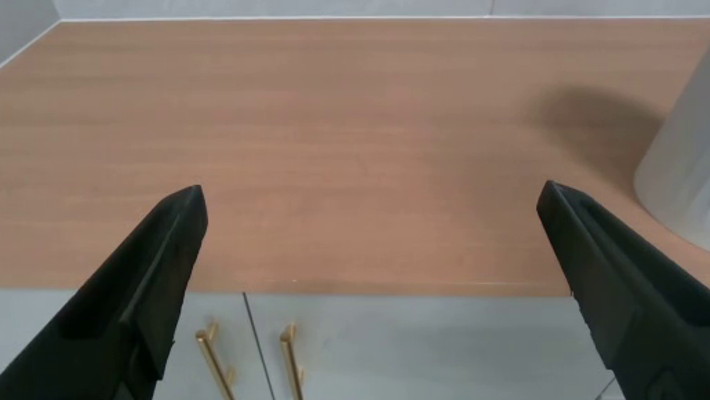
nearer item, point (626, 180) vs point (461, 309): Point (461, 309).
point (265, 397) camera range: 21.4 inches.
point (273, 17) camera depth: 31.5 inches.
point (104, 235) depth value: 16.0 inches.
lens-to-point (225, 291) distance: 14.3 inches.
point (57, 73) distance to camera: 25.4 inches.
